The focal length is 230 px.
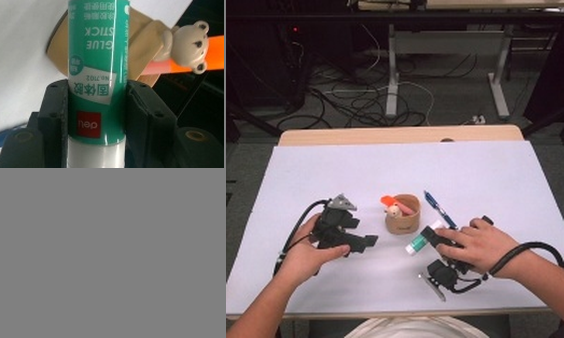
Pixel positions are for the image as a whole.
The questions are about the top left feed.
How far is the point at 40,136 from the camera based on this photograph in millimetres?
63

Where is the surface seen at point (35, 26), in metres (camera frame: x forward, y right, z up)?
(0.159, -0.054, 0.041)

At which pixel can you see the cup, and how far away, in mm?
(141, 38), 162 mm

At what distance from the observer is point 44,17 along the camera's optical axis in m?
0.163

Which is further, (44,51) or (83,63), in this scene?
(44,51)

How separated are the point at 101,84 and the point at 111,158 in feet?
0.091

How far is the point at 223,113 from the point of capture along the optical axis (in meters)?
1.738

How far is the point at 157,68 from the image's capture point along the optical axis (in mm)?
199

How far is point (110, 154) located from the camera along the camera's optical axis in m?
0.085

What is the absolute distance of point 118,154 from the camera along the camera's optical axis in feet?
0.286

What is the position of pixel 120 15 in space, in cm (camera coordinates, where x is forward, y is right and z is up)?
(7.8, 0.2, 2.2)

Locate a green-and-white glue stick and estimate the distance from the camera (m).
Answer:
[98,65], 0.077 m

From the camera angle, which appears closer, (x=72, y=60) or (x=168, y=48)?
(x=72, y=60)

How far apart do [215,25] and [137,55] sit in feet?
4.562

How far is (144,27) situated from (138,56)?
23 mm

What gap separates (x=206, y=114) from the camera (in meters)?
1.758

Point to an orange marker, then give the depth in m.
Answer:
(215, 54), 0.181 m

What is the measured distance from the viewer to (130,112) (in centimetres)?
8.3

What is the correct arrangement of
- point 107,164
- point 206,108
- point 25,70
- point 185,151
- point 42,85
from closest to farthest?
1. point 185,151
2. point 107,164
3. point 25,70
4. point 42,85
5. point 206,108
